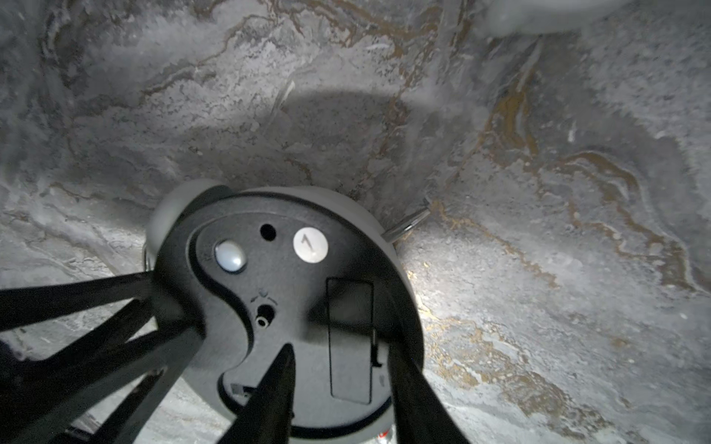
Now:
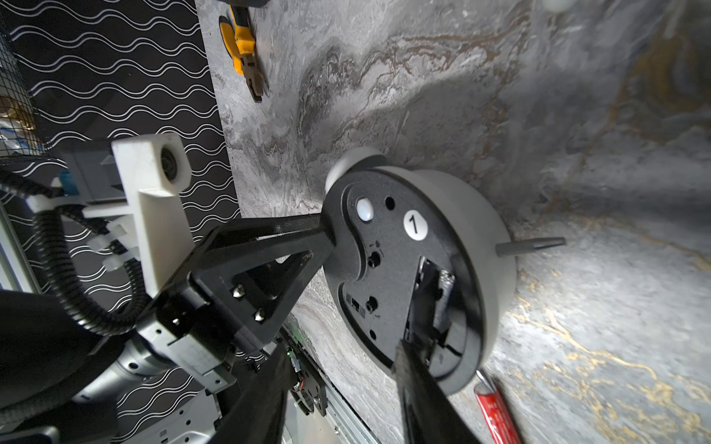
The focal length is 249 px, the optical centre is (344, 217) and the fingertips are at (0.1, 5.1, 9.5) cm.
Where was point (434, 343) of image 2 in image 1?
[371, 366]
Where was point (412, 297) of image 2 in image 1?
[329, 332]
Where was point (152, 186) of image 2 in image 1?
out of view
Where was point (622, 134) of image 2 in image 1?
[483, 156]
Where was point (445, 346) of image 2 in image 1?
[380, 364]
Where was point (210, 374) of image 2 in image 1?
out of view
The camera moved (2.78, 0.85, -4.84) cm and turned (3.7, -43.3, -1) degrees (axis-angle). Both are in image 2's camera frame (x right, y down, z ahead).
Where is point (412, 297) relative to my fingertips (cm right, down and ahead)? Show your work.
Same point in image 1: (329, 332)
Lens distortion: small
With the camera's turn undone = (329, 332) rotated by (-3.7, 43.3, 1) degrees = (553, 393)
Disparity in x = 553 − 412 = 141 px
Pixels from centre = 553 − 344 = 209 px
Depth = (focal length × move right − pixels from centre × move ahead) ÷ disparity = (249 × 2.78 − 209 × (-4.84)) ÷ 141 = (692.22 − (-1011.56)) ÷ 141 = 1703.78 ÷ 141 = 12.1 cm
Right of the camera ≈ 3.3 cm
Down from the camera ≈ 3.6 cm
From the fingertips = (right, down, depth) − fingertips = (3.3, 3.6, 12.1) − (0.1, 5.1, 9.5) = (3.2, -1.5, 2.6) cm
Would closing now pinch that exact spot? no
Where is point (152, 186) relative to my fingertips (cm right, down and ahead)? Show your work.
Same point in image 1: out of view, so can't triangulate
Depth ≈ 13.7 cm
Right of the camera = (x − centre x) × depth ÷ focal length = (152 − 344) × 13.7 ÷ 249 = -10.6 cm
Down from the camera = (y − centre y) × depth ÷ focal length = (186 − 217) × 13.7 ÷ 249 = -1.7 cm
From the fingertips = (right, down, depth) − fingertips = (-10.6, -1.7, 13.7) − (0.1, 5.1, 9.5) = (-10.7, -6.8, 4.2) cm
Would closing now pinch that exact spot? no
